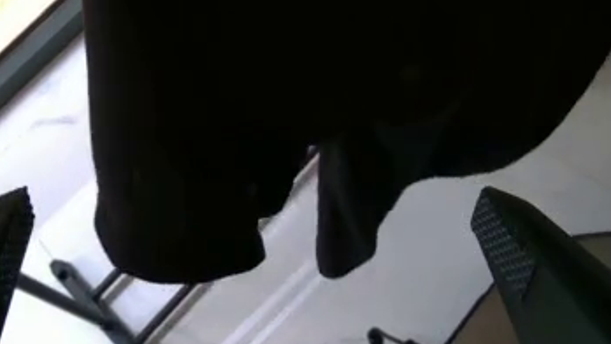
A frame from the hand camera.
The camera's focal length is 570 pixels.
Comparing how far the surface at (55, 86) and the surface at (459, 188) are from the camera, the nearer is the surface at (459, 188).
In the real scene, the surface at (409, 320) and the surface at (151, 308) are separated by 40.8 cm, point to point.
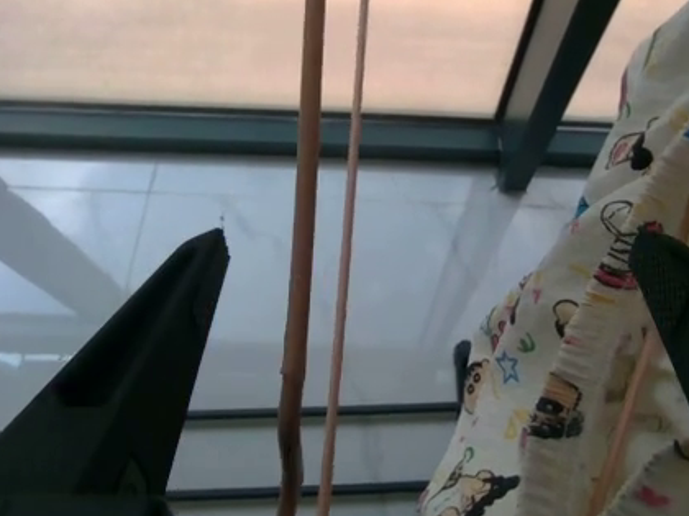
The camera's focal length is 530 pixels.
In the real scene, the surface at (18, 182) and the surface at (571, 197) are separated by 108.0 cm, point to point.
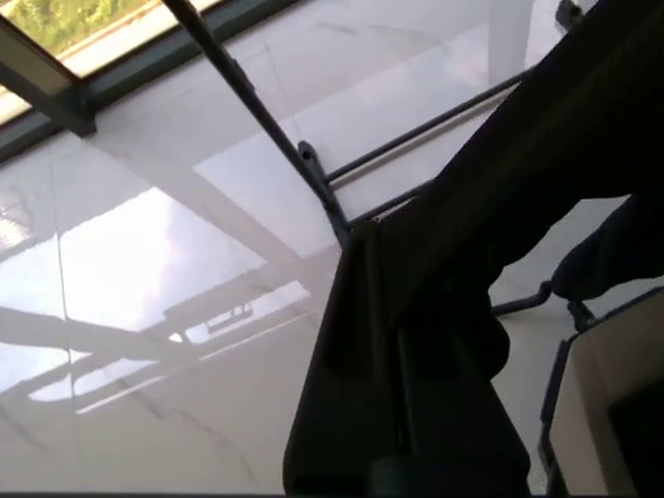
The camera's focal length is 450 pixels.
In the real scene, the surface at (133, 406) and the surface at (534, 331) are separated by 76.7 cm, point to point.
